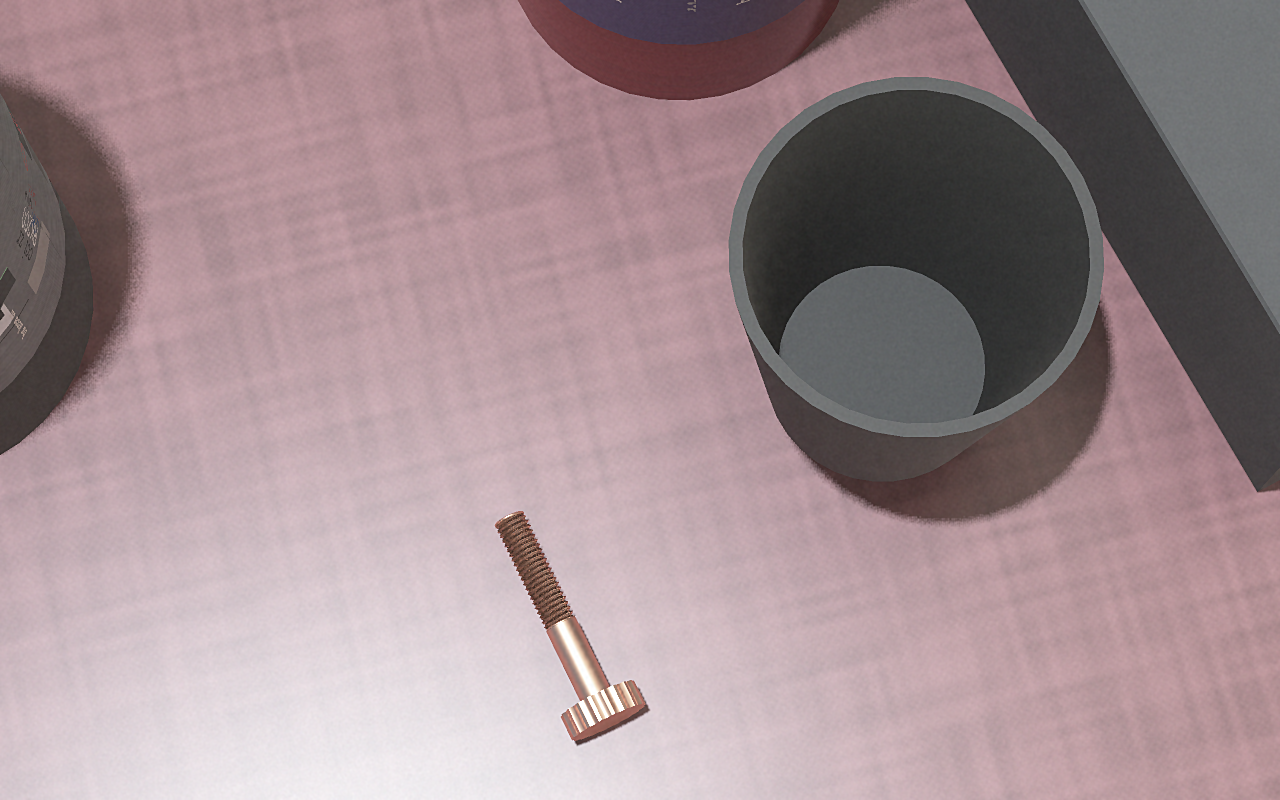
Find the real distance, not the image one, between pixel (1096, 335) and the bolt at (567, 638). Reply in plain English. ~150mm
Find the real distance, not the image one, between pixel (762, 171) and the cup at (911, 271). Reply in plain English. ~103mm
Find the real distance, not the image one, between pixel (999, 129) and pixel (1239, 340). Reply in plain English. ~79mm
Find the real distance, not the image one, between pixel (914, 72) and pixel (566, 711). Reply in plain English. ~184mm
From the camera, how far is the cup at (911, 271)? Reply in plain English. Around 771mm.
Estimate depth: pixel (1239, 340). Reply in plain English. It's roughly 717mm from the lens.
